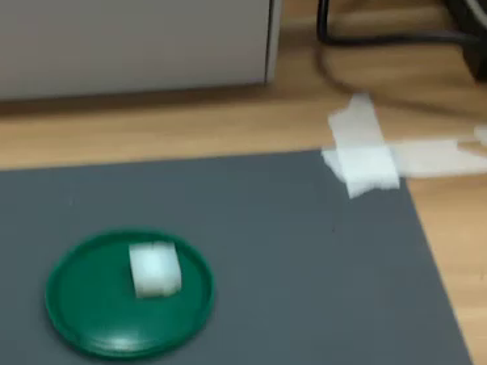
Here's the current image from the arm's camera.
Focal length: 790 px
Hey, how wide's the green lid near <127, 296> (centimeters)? About 8.7 centimeters.
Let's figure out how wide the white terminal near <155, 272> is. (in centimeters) About 2.6 centimeters.
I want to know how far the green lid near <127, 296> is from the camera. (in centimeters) About 41.5 centimeters.
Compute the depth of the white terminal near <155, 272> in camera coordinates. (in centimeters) About 42.2 centimeters.
